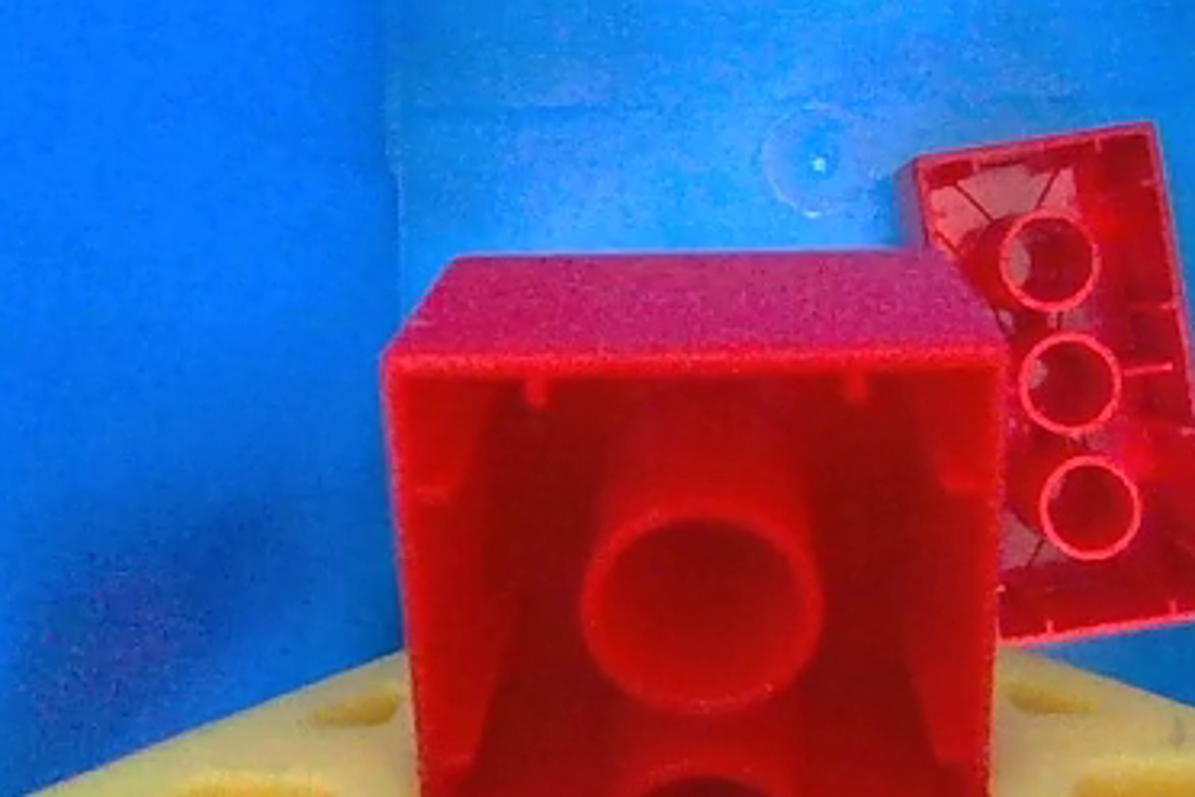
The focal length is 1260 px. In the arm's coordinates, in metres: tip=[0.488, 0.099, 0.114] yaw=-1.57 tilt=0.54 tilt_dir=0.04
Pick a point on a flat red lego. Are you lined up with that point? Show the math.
Flat red lego: pixel (1074, 393)
Spot straight below the gripper: (705, 707)
Gap right in the image: about 0.047 m
Gap up in the image: about 0.020 m
Image right, in the arm's axes = (cos(yaw), sin(yaw)) = (cos(-1.57), sin(-1.57)) = (0.001, -1.000)
Image up, in the arm's axes = (-sin(yaw), cos(yaw)) = (1.000, 0.001)
Move = gap right * image right + gap up * image up = 0.047 * (0.001, -1.000) + 0.020 * (1.000, 0.001) = (0.020, -0.047) m
Goal = tip + move = (0.488, 0.099) + (0.020, -0.047) = (0.508, 0.052) m
Length of the move = sqrt(0.020^2 + (-0.047)^2) = 0.051 m
Lined up (within 0.02 m)? 0.051 >= 0.02, so no
